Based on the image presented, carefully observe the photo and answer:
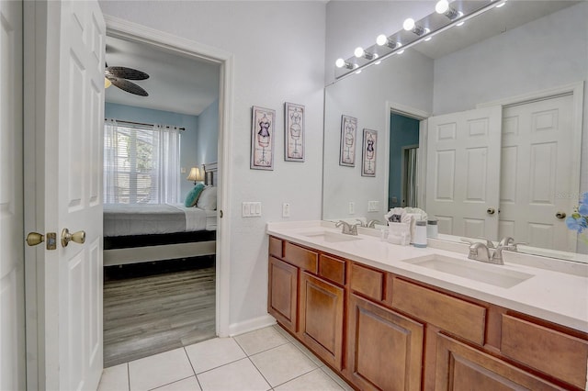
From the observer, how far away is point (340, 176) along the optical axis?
2.49 metres

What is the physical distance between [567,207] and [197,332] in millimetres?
2428

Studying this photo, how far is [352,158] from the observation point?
2416mm

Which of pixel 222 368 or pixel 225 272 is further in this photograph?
pixel 225 272

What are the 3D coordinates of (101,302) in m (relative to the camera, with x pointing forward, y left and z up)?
(1.68, 1.15, -0.64)

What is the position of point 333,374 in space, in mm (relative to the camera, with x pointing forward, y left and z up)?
(1739, -246, -1107)

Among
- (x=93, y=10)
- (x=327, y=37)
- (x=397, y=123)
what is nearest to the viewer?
(x=93, y=10)

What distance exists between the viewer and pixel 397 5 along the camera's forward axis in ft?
6.42

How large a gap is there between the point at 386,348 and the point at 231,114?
1788 mm

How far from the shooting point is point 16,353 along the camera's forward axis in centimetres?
92

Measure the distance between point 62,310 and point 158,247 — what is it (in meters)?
2.79

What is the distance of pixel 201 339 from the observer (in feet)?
6.99

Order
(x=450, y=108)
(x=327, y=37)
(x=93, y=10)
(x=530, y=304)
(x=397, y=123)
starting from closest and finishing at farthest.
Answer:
1. (x=530, y=304)
2. (x=93, y=10)
3. (x=450, y=108)
4. (x=397, y=123)
5. (x=327, y=37)

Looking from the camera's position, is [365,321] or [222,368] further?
[222,368]

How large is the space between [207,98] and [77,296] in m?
4.69

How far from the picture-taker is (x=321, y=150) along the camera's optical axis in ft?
8.43

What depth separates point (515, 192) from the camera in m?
1.43

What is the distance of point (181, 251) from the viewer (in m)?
3.79

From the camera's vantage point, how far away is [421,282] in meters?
1.19

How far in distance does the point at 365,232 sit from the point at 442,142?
0.85 metres

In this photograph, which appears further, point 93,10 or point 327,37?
point 327,37

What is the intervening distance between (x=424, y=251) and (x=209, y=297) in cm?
218

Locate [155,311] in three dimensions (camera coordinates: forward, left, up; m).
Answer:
(2.54, 1.25, -1.05)
